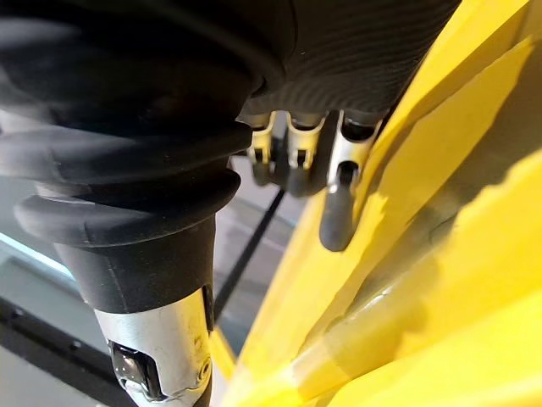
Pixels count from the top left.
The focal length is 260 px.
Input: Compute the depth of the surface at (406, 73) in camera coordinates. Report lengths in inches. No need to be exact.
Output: 3 inches
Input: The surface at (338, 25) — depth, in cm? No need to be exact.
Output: 6 centimetres
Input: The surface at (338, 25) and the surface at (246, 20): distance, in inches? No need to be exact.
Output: 1 inch
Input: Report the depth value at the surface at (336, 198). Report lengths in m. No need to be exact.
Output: 0.14 metres
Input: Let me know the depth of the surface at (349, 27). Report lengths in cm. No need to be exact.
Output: 6 centimetres
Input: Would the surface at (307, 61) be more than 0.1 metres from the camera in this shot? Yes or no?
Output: no
